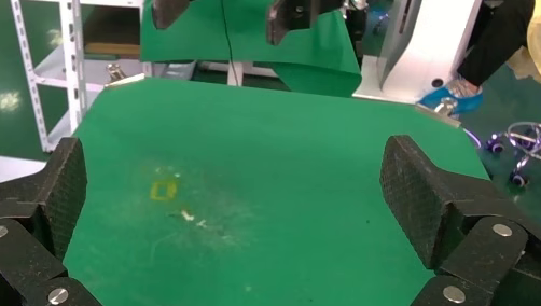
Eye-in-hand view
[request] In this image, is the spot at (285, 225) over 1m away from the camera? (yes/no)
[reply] no
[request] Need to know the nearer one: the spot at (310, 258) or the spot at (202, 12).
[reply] the spot at (310, 258)
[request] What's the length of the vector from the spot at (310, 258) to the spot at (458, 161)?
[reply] 0.312m
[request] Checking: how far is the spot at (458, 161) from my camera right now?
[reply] 0.724m
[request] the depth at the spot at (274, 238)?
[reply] 0.546m
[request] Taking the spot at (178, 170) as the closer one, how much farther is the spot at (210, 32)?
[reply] 0.717m
